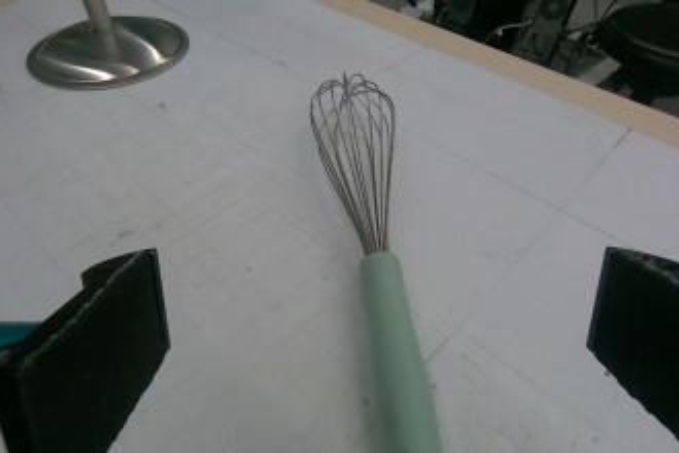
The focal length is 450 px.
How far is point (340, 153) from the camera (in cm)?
32.9
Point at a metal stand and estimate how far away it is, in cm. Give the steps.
Position in the image: (110, 52)
Endpoints: (38, 44), (188, 44)
Span in the image = 188 - 38 = 150 px
Physical span ≈ 14.0 cm
Distance from the camera = focal length * physical span / span in the image = 450 * 14.0 / 150 = 42.0 cm
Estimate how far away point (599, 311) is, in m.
0.088
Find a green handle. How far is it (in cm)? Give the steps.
Position in the image: (406, 404)
Endpoints: (376, 378), (425, 370)
Span in the image = sqrt((425 - 376)^2 + (378 - 370)^2) = 50 px
Physical span ≈ 2.1 cm
Distance from the camera = focal length * physical span / span in the image = 450 * 2.1 / 50 = 18.9 cm
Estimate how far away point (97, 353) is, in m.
0.067
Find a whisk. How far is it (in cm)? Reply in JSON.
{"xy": [352, 108], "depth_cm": 36.7}
